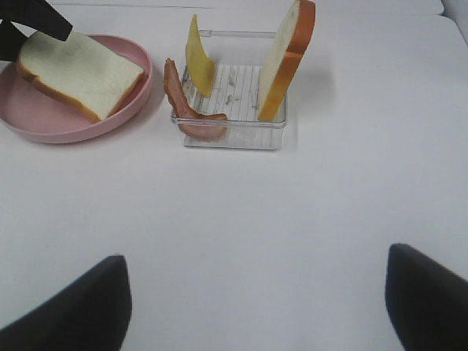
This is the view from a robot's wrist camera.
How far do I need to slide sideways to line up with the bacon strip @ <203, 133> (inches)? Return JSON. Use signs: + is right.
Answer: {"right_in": -2.0}
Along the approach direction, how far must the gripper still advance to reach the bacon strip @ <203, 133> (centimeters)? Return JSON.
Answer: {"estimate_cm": 35.2}
